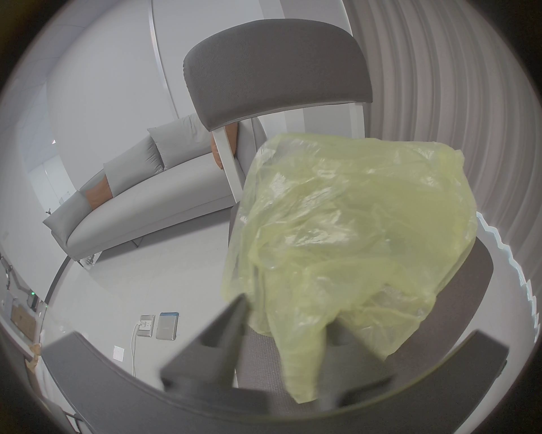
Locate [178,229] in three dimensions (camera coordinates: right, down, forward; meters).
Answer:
(-0.748, 0.092, 1.061)

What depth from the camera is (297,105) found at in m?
0.232

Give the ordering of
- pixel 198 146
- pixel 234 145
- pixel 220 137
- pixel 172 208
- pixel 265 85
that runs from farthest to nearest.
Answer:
pixel 198 146, pixel 172 208, pixel 234 145, pixel 220 137, pixel 265 85

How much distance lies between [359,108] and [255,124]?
536 mm

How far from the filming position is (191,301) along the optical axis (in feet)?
1.924

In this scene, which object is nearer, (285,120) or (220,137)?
(220,137)

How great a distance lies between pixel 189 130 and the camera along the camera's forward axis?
95.6 cm

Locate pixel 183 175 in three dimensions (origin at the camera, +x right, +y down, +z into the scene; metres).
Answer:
(-0.532, -0.256, 0.780)

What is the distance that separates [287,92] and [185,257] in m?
0.953

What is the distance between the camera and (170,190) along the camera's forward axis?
2.485 feet

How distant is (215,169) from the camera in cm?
74.4

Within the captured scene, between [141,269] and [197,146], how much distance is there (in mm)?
1027

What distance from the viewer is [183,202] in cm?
80.6

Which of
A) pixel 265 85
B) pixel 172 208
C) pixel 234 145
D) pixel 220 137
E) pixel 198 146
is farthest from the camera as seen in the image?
pixel 198 146

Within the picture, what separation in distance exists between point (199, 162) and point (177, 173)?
0.162 meters

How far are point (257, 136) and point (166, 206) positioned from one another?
2.259 ft

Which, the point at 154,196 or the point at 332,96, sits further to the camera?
the point at 154,196

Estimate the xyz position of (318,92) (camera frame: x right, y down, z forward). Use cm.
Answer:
(9.1, -24.2, 21.8)

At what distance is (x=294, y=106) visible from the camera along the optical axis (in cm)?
23.8

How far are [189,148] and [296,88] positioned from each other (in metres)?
1.123

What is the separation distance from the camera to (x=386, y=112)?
1.047 meters

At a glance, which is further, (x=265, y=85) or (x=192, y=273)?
(x=192, y=273)

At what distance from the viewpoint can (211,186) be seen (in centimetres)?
77.6
